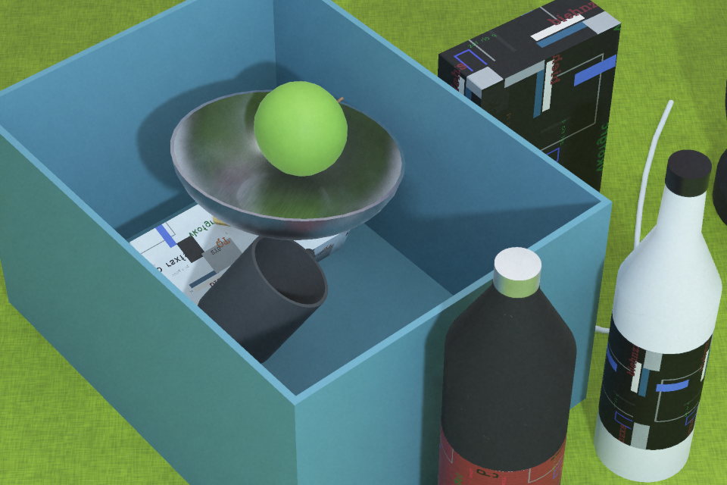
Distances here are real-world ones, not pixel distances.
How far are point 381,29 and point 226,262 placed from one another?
0.410m

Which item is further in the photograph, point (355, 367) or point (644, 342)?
point (644, 342)

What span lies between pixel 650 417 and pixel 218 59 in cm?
48.9

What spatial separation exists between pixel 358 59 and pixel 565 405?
16.22 inches

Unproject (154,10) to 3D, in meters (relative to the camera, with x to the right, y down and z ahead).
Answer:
(-0.215, -0.238, 1.844)

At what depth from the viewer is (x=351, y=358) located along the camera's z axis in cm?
149.9

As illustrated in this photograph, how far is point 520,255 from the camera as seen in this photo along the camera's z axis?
114.9 centimetres

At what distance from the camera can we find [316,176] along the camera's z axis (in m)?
1.478

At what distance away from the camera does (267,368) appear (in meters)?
1.490

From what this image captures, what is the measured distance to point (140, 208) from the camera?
5.214 ft

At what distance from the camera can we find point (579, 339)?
1.406 m

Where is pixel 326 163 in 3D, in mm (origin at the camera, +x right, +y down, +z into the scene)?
(-30, -64, 1445)

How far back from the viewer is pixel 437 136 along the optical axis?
145.2cm

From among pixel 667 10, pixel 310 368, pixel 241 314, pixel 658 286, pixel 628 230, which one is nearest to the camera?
pixel 658 286

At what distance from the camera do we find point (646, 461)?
1392mm

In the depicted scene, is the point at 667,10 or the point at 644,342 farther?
the point at 667,10

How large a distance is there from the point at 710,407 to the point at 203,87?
0.509m

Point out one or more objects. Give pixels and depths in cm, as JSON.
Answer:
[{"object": "bottle", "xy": [507, 383], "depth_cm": 116.5}]
